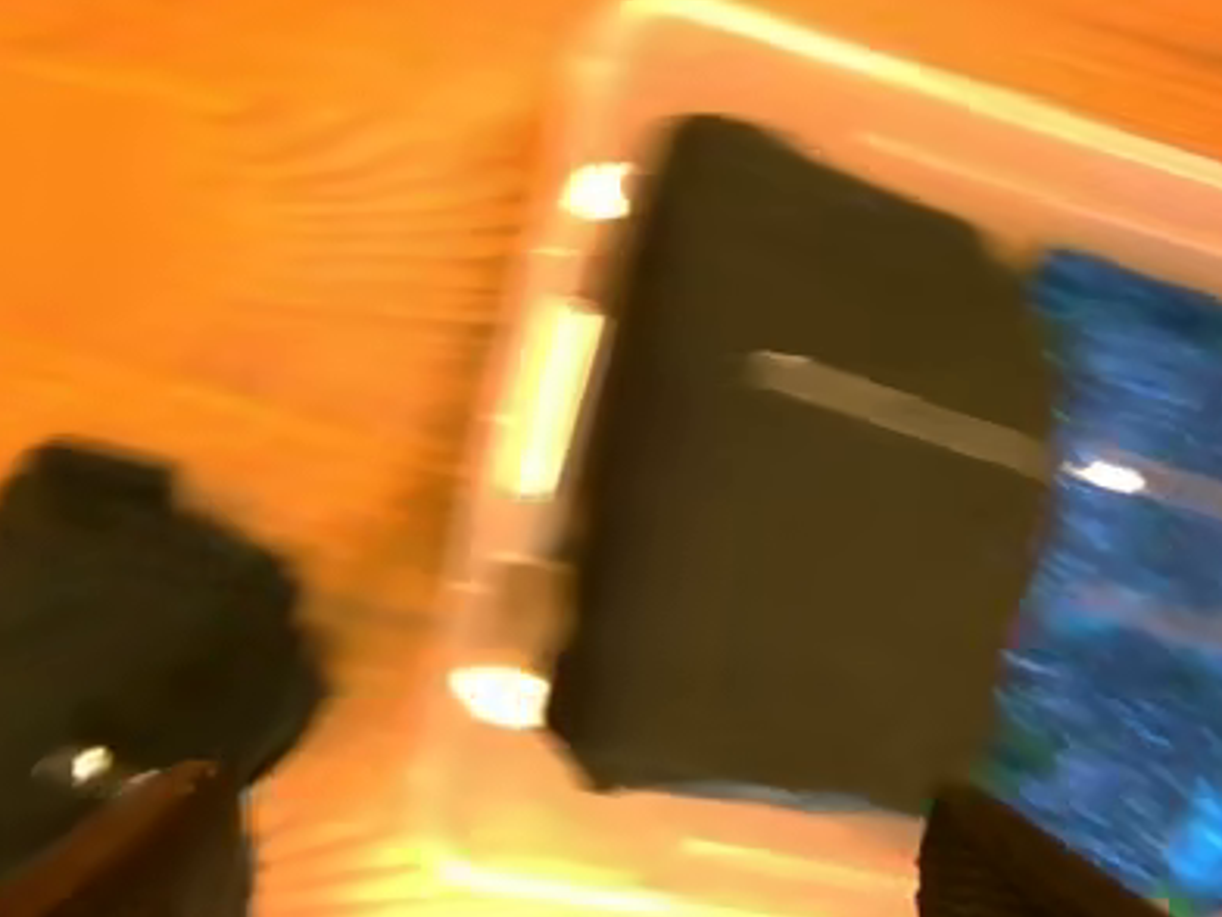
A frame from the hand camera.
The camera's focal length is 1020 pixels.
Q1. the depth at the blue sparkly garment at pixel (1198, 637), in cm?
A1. 34.9cm

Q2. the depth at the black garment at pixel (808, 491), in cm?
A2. 32.0cm

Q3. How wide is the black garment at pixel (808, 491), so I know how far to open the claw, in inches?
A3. 6.0in

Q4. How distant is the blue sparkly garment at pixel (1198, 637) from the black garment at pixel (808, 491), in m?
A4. 0.155m

